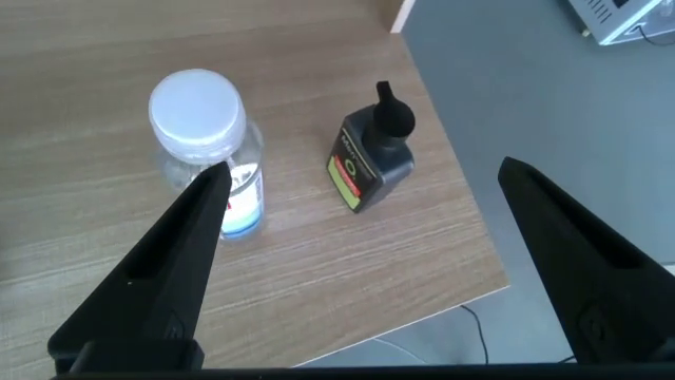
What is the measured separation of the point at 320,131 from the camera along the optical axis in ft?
1.238

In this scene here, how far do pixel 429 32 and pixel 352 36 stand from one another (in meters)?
1.132

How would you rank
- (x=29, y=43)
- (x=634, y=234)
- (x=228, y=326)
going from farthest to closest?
(x=634, y=234) → (x=29, y=43) → (x=228, y=326)

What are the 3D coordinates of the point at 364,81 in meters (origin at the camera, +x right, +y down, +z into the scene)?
(0.035, -0.129, 0.412)

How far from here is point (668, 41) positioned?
5.448ft

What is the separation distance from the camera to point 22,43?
35.3cm

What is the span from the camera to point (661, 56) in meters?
1.622

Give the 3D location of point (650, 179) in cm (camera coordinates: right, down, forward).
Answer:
(129.5, -3.8, 139.6)

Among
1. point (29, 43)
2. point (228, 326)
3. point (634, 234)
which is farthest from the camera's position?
point (634, 234)

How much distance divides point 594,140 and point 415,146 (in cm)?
141.6

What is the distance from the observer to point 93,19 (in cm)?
38.0

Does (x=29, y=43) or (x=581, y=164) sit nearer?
(x=29, y=43)

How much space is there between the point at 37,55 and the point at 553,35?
6.025ft

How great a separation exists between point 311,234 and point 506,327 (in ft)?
3.606

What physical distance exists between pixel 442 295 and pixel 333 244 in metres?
0.117

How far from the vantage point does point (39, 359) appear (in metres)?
0.263

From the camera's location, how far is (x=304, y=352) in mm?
299

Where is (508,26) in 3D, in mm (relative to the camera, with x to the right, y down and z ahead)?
(765, -713, 1498)

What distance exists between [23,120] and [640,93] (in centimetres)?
208.9

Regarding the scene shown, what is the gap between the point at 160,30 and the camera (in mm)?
390

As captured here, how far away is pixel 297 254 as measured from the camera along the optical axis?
32.7 cm

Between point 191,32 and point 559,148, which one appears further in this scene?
point 559,148

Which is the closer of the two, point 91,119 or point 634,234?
point 91,119
